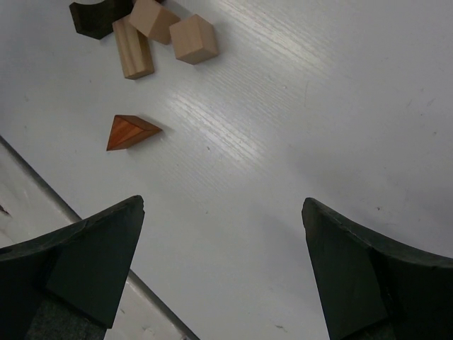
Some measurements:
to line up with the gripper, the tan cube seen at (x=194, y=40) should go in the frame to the right.
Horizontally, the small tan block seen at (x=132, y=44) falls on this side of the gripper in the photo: left
